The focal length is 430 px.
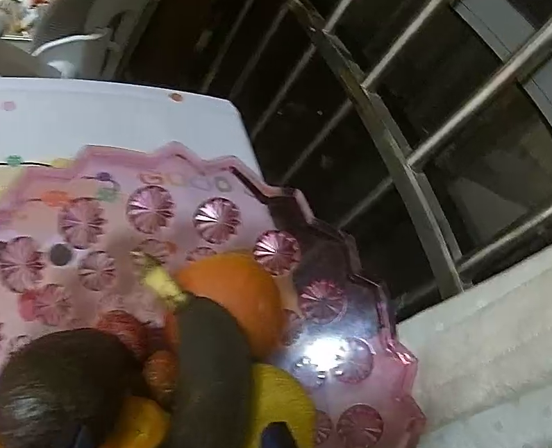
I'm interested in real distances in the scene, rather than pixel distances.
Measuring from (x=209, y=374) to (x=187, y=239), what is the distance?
109 millimetres

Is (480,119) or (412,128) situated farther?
(412,128)

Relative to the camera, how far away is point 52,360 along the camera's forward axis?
0.15m

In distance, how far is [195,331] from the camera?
7.30 inches

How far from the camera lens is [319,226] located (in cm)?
27.9

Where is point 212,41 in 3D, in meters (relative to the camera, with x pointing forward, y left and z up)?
(0.836, 0.110, 0.387)

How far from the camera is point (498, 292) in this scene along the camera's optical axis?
211 mm

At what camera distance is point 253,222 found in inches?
10.89

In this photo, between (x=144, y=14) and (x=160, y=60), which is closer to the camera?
(x=144, y=14)

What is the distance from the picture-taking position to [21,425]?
0.13 metres

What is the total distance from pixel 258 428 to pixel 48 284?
0.13 m

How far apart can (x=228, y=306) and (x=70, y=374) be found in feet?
0.29

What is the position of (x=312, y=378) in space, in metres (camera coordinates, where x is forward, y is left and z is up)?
(0.267, -0.026, -0.098)

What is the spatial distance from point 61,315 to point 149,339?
0.168ft

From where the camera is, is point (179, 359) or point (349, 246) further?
point (349, 246)

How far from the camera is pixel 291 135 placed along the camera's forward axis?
23.60 inches

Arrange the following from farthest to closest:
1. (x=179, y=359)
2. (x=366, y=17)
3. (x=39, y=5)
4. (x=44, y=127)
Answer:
(x=39, y=5), (x=366, y=17), (x=44, y=127), (x=179, y=359)

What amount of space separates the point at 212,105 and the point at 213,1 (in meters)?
0.52

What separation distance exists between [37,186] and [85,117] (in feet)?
0.51

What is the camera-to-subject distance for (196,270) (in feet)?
0.73

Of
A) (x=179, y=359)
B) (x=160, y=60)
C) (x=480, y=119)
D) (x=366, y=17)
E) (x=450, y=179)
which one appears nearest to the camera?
(x=179, y=359)

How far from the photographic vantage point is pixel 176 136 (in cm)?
36.4

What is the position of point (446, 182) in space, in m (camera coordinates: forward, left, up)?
(0.411, -0.173, 0.049)
